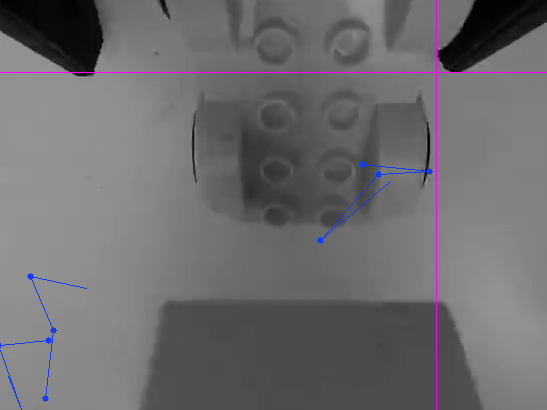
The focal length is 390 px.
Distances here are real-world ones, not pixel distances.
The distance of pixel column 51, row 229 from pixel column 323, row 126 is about 12.5 centimetres.
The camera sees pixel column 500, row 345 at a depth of 20.3 centimetres.
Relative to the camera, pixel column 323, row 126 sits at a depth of 9.2 centimetres.
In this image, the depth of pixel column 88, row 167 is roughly 13.7 centimetres.
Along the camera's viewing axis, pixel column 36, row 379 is 25.5 centimetres out.
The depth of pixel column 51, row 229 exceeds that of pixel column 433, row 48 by 8.6 centimetres.
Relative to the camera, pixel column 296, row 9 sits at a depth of 7.3 centimetres.
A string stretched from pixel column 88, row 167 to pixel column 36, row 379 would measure 19.5 centimetres.
